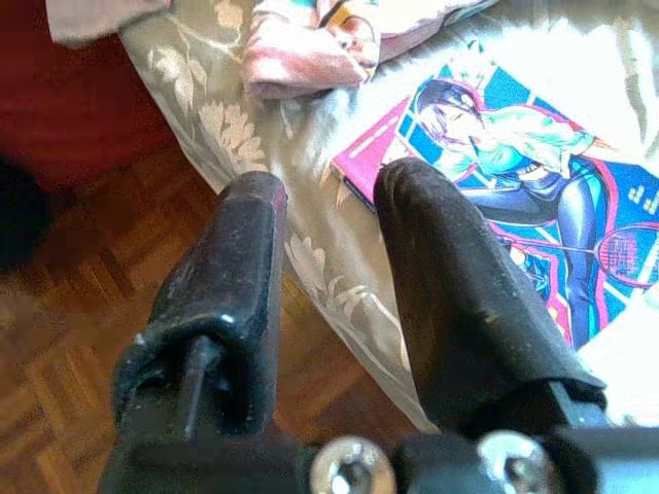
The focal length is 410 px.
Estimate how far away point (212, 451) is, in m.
0.053
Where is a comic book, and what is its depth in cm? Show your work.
Pixel: (570, 208)
Edge pixels: (397, 105), (643, 290)
Apparent size = sqrt((643 - 397)^2 + (290 - 105)^2) = 308 px
Physical size: about 21.2 cm
Distance from the camera = focal length * physical size / apparent size = 410 * 21.2 / 308 = 28.2 cm
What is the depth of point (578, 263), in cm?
27.4
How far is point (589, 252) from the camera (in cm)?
27.4
